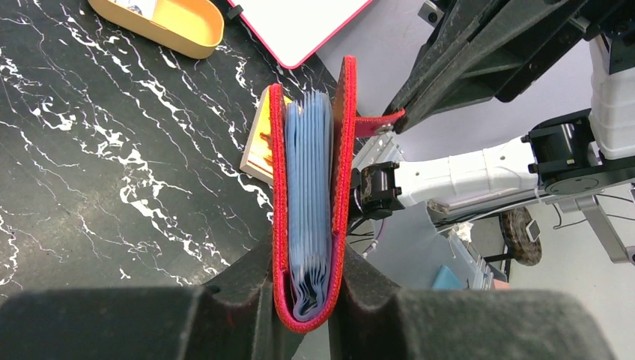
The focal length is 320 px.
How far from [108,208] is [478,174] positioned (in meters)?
0.502

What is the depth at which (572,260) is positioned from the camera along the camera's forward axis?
7.388 ft

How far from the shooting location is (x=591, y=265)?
2.166 m

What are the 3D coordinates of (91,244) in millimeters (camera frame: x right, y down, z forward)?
(-255, 71, 371)

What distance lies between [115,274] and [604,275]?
109.94 inches

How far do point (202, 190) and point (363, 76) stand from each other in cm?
48.5

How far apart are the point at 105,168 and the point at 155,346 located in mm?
449

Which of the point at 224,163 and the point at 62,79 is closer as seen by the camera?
the point at 62,79

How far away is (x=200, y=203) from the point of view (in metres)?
0.469

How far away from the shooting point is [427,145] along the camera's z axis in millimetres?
810

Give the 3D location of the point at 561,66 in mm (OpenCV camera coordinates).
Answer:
(454, -212, 581)

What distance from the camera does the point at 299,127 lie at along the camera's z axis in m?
0.096

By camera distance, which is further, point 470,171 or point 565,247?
point 565,247

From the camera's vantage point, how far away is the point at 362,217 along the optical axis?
0.579 meters

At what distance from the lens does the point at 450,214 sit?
0.846 m

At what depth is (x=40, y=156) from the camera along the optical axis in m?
0.366

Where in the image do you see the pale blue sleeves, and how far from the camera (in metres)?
(308,187), 0.091 metres

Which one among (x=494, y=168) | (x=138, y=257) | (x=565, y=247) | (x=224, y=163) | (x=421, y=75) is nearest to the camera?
(x=421, y=75)
